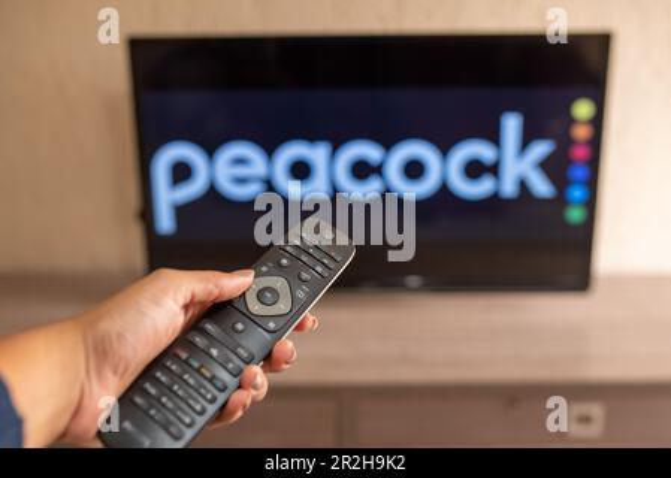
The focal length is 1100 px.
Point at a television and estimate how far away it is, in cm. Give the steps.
Location: (404, 114)
Edge pixels: (139, 132), (597, 163)
Apparent size = sqrt((597 - 139)^2 + (163 - 132)^2) = 459 px
Real size ≈ 70.0 cm
Depth = focal length * real size / apparent size = 1100 * 70.0 / 459 = 167.8 cm
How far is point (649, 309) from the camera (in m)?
1.728
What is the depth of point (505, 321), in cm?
169.0
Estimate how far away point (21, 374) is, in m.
1.171
